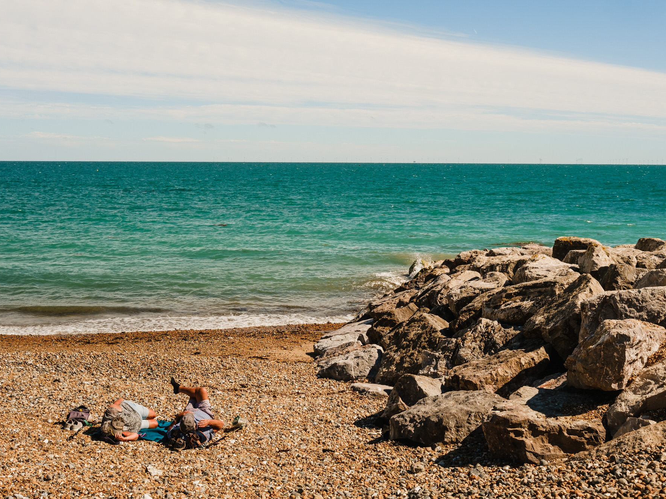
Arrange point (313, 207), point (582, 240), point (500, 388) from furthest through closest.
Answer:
point (313, 207), point (582, 240), point (500, 388)

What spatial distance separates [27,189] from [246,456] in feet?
265

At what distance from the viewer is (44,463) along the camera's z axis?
7.44 meters

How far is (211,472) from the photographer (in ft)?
24.2

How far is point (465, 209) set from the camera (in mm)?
52941

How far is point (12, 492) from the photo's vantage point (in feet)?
21.9

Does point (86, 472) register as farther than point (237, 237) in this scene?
No

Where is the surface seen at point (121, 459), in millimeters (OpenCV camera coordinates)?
(-3038, 3035, 7737)

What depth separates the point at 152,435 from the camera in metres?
8.61

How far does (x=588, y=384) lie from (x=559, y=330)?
163 cm

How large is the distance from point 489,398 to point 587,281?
3.38 m

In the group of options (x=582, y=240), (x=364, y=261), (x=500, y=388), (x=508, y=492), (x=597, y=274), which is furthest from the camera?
(x=364, y=261)

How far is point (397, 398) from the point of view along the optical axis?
8921 mm

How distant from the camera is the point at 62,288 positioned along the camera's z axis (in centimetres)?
2260

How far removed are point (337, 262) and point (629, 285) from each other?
719 inches

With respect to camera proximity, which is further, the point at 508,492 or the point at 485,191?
the point at 485,191

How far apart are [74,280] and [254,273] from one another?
782 centimetres

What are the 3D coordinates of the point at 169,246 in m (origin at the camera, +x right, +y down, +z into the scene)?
(-9.73, -0.16, 31.87)

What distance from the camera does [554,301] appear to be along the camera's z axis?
32.4 ft

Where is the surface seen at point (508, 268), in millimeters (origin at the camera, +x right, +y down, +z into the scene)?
(5108, 545, 15325)

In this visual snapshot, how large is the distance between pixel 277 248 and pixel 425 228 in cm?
1322

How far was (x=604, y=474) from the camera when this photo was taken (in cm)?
563

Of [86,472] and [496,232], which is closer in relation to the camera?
[86,472]
